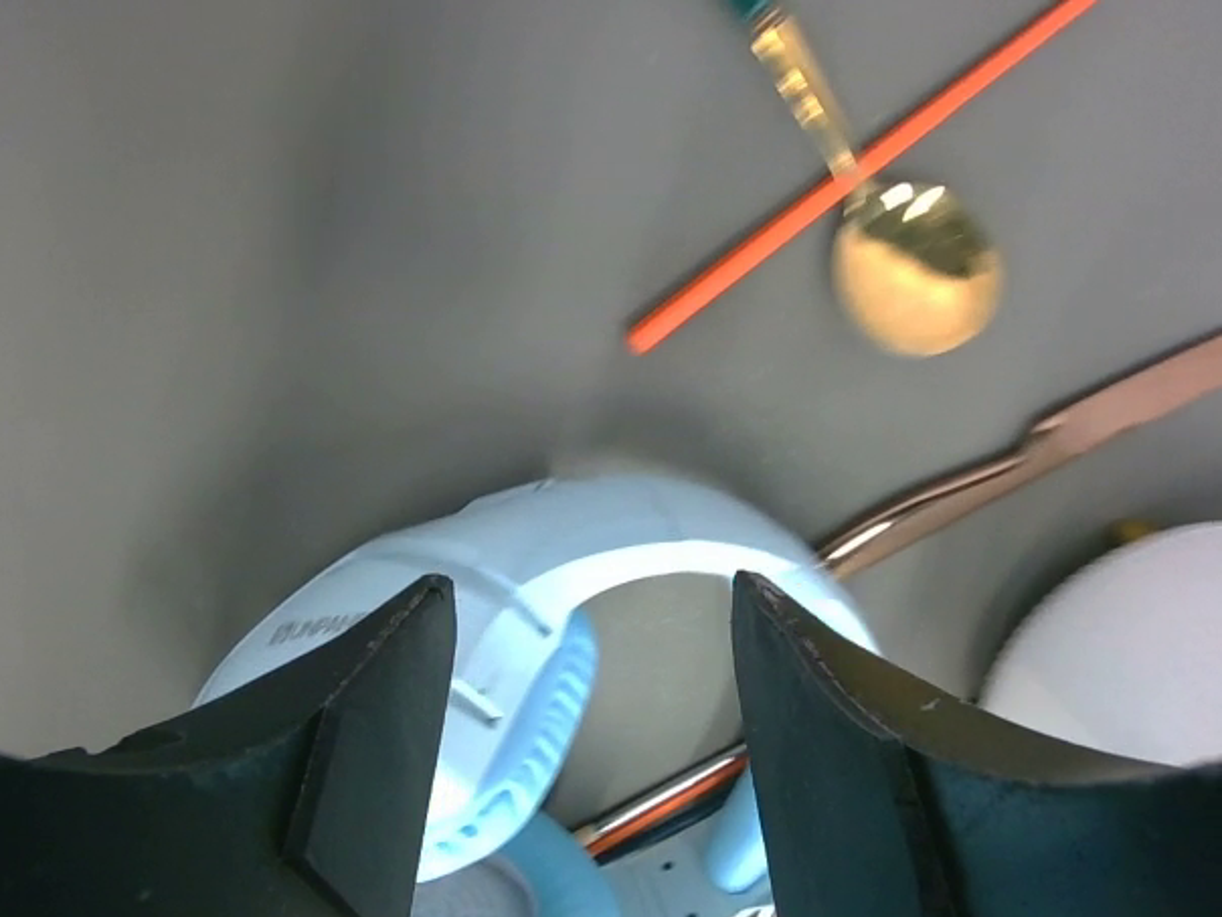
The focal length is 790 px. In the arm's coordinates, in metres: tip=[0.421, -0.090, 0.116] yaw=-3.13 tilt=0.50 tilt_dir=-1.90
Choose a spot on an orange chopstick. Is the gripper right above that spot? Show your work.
Orange chopstick: pixel (828, 193)
Spot straight below the gripper: (535, 428)
Offset right in the image ~ 0.083 m
Offset up in the image ~ 0.066 m
Image right, in the arm's axes = (cos(yaw), sin(yaw)) = (cos(-3.13), sin(-3.13)) = (-1.000, -0.012)
Image up, in the arm's axes = (-sin(yaw), cos(yaw)) = (0.012, -1.000)
Move = offset right * image right + offset up * image up = 0.083 * (-1.000, -0.012) + 0.066 * (0.012, -1.000) = (-0.082, -0.067) m
Goal = tip + move = (0.421, -0.090) + (-0.082, -0.067) = (0.339, -0.157) m
Length of the move = sqrt((-0.082)**2 + (-0.067)**2) = 0.106 m
Lined up (within 0.02 m)? 0.106 >= 0.02, so no
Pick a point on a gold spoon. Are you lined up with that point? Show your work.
Gold spoon: pixel (919, 268)
Spot straight below the gripper: (535, 428)
Offset right in the image ~ 0.100 m
Offset up in the image ~ 0.048 m
Image right, in the arm's axes = (cos(yaw), sin(yaw)) = (cos(-3.13), sin(-3.13)) = (-1.000, -0.012)
Image up, in the arm's axes = (-sin(yaw), cos(yaw)) = (0.012, -1.000)
Move = offset right * image right + offset up * image up = 0.100 * (-1.000, -0.012) + 0.048 * (0.012, -1.000) = (-0.099, -0.049) m
Goal = tip + move = (0.421, -0.090) + (-0.099, -0.049) = (0.322, -0.139) m
Length of the move = sqrt((-0.099)**2 + (-0.049)**2) = 0.110 m
Lined up (within 0.02 m)? 0.110 >= 0.02, so no
